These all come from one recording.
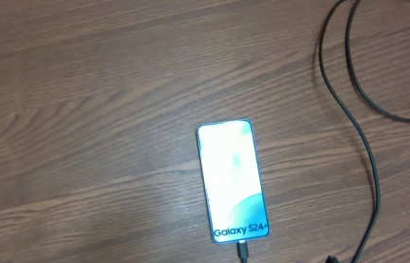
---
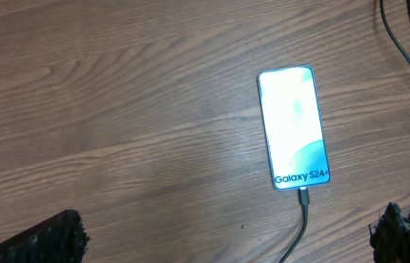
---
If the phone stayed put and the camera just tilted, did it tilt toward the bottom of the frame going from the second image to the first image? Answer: No.
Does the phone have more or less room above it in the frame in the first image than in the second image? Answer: More.
